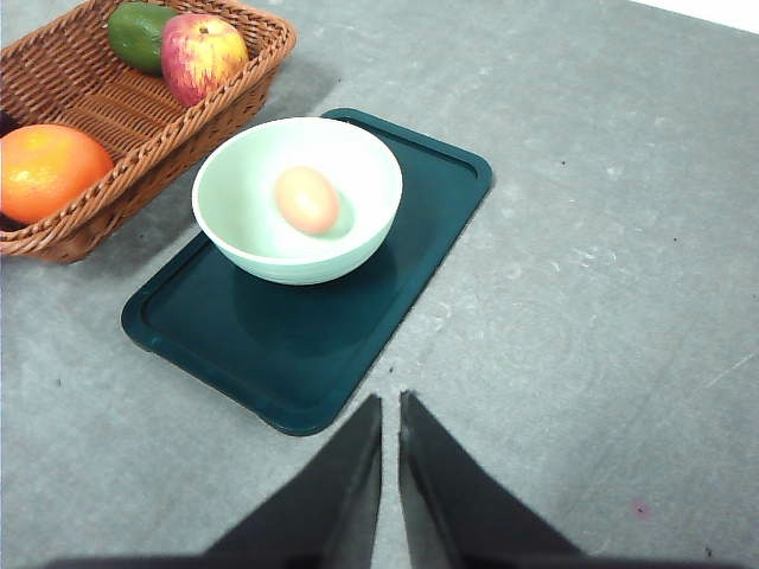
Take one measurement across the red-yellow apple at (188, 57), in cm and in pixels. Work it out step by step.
Physical span ≈ 6.7 cm
Endpoints: (163, 75), (232, 26)
Span in pixels = sqrt((232 - 163)^2 + (75 - 26)^2) = 85 px
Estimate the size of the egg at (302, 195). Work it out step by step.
Physical span ≈ 5.4 cm
Endpoints: (280, 173), (332, 225)
Span in pixels = sqrt((332 - 280)^2 + (225 - 173)^2) = 74 px
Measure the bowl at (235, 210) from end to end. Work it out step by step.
Physical span ≈ 12.7 cm
Endpoints: (192, 200), (399, 200)
Span in pixels = 399 - 192 = 207 px
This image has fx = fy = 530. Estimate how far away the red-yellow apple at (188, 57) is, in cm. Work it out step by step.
Depth = focal length * physical span / span in pixels = 530 * 6.7 / 85 = 41.8 cm
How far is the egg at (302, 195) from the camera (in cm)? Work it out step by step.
Depth = focal length * physical span / span in pixels = 530 * 5.4 / 74 = 38.7 cm
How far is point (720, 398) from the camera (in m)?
0.330
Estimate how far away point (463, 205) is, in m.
0.416
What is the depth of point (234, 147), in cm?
36.9
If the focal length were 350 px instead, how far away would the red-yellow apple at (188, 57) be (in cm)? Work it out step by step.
Depth = focal length * physical span / span in pixels = 350 * 6.7 / 85 = 27.6 cm
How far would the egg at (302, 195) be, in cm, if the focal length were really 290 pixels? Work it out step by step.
Depth = focal length * physical span / span in pixels = 290 * 5.4 / 74 = 21.2 cm
